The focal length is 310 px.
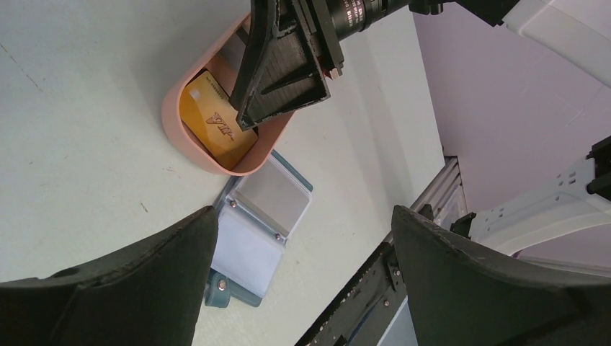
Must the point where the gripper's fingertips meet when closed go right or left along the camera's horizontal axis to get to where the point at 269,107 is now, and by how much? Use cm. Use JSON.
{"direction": "left", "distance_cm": 3.0}

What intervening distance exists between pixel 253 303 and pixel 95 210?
0.585ft

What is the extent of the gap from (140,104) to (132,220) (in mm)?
98

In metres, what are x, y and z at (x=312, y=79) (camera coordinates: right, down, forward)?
(0.004, -0.078, 0.256)

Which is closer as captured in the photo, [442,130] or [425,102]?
[425,102]

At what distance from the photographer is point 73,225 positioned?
227 mm

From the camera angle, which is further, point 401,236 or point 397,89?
point 397,89

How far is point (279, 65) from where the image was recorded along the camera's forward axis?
244 mm

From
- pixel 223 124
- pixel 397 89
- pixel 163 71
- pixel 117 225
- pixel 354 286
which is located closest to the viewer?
pixel 117 225

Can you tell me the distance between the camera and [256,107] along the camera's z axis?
0.259 meters

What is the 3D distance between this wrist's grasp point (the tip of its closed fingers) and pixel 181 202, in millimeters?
178

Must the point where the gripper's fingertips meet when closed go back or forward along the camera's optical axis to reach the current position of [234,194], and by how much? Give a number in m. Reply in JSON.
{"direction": "forward", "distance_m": 0.164}

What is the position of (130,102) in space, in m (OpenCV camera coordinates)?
(-0.148, -0.060, 0.257)

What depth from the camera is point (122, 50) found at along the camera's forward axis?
25.4 cm

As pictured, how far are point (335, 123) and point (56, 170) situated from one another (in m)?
0.324

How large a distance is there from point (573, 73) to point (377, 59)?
37.8cm

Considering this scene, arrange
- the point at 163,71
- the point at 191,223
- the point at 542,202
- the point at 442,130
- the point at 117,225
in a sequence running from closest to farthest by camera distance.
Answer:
the point at 191,223, the point at 117,225, the point at 163,71, the point at 542,202, the point at 442,130

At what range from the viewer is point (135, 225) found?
25.7 centimetres

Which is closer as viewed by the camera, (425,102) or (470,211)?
(425,102)

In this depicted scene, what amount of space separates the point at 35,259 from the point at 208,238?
0.167m

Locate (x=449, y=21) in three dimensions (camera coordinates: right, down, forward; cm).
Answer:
(30.6, -32.8, 65.8)

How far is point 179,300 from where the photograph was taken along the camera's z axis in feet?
0.339

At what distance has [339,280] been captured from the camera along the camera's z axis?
44.4 centimetres

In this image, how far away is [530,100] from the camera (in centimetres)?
63.4

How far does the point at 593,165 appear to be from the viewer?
1.065 ft

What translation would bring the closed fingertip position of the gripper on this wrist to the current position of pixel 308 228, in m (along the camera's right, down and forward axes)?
(0.004, 0.053, 0.253)

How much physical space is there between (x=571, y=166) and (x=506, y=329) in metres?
0.393
